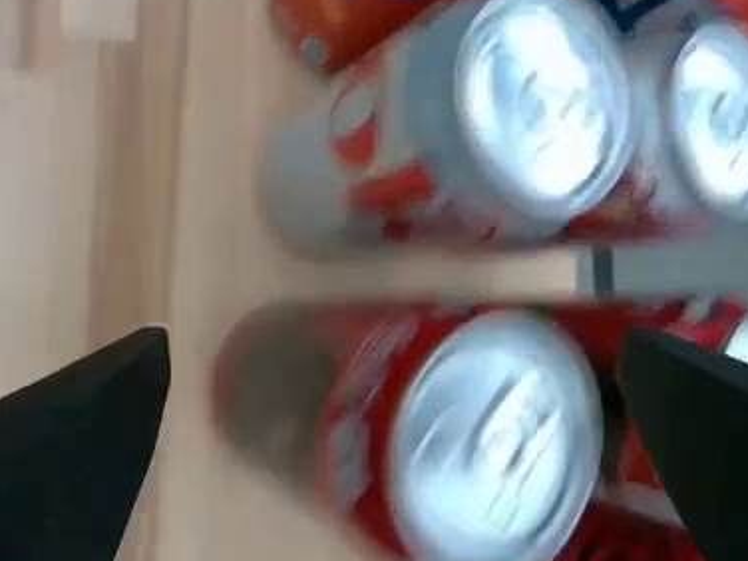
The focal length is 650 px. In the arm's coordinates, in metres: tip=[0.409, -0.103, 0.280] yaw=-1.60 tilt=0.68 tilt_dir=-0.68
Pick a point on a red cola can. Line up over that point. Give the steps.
Red cola can: at (715, 114)
Spot straight below the gripper: (202, 347)
Offset right in the image ≈ 0.113 m
Offset up in the image ≈ 0.064 m
Image right, in the arm's axes = (cos(yaw), sin(yaw)) = (cos(-1.60), sin(-1.60)) = (-0.029, -1.000)
Image up, in the arm's axes = (-sin(yaw), cos(yaw)) = (1.000, -0.029)
Move = offset right * image right + offset up * image up = 0.113 * (-0.029, -1.000) + 0.064 * (1.000, -0.029) = (0.061, -0.115) m
Target = tip + move = (0.409, -0.103) + (0.061, -0.115) = (0.470, -0.218) m
Length of the move = sqrt(0.061^2 + (-0.115)^2) = 0.130 m
Lined up before the move (within 0.02 m)? 0.130 >= 0.02, so no
